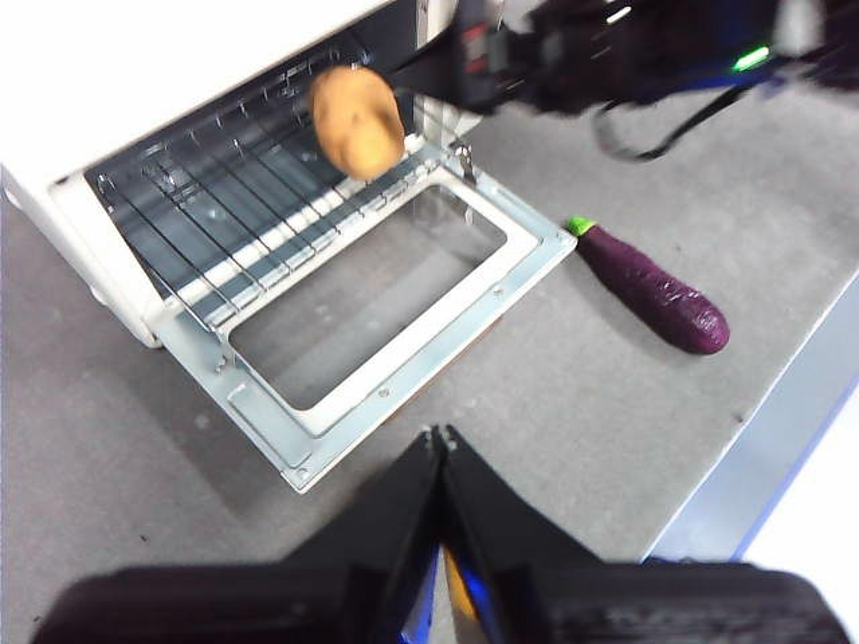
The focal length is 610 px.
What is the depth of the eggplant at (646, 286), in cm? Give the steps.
Physical size ≈ 16.6 cm
Edge pixels: (569, 221), (720, 348)
Apparent size = √((720 − 569)² + (348 − 221)²) = 197 px
Depth = focal length × physical size / apparent size = 610 × 16.6 / 197 = 51.4 cm
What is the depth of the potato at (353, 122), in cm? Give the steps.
Physical size ≈ 5.9 cm
Edge pixels: (317, 133), (397, 110)
Apparent size = √((397 − 317)² + (133 − 110)²) = 83 px
Depth = focal length × physical size / apparent size = 610 × 5.9 / 83 = 43.4 cm
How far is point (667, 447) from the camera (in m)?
0.461
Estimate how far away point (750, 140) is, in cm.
63.6
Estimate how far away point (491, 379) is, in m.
0.481
